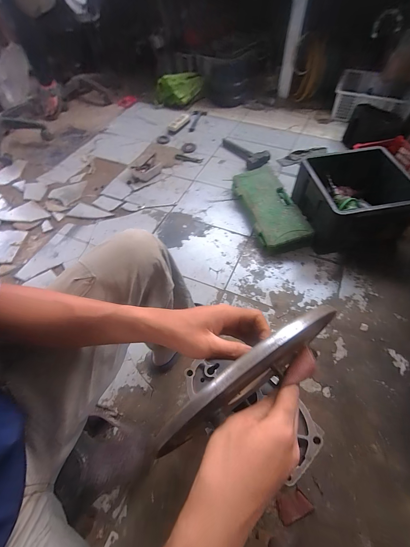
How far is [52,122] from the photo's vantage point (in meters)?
1.716

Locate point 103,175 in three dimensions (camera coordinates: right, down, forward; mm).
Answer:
(-548, -526, 1411)

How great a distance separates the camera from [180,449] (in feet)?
1.953

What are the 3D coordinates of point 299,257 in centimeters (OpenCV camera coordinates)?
(40.3, -5.7, 98.7)

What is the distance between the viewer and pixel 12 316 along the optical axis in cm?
29.5

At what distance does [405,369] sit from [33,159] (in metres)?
2.040

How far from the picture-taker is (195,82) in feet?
6.327

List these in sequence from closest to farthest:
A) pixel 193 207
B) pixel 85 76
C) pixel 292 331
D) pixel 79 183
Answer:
1. pixel 292 331
2. pixel 193 207
3. pixel 79 183
4. pixel 85 76

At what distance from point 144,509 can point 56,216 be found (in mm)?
1202

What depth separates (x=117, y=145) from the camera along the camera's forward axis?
5.251ft

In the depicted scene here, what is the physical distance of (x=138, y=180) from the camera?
4.372ft

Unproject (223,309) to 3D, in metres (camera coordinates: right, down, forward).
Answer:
(0.023, 0.043, 0.270)

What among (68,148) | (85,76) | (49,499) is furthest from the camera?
(85,76)

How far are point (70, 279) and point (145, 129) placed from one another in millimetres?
1648

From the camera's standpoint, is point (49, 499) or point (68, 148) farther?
point (68, 148)

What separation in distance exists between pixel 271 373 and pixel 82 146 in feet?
5.907

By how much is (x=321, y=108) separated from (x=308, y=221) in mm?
1278

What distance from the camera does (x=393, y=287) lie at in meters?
0.958

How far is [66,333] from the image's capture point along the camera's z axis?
29.6cm

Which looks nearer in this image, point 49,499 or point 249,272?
point 49,499

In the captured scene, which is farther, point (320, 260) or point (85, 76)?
point (85, 76)

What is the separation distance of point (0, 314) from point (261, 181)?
1.111 m

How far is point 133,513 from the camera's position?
1.922 feet
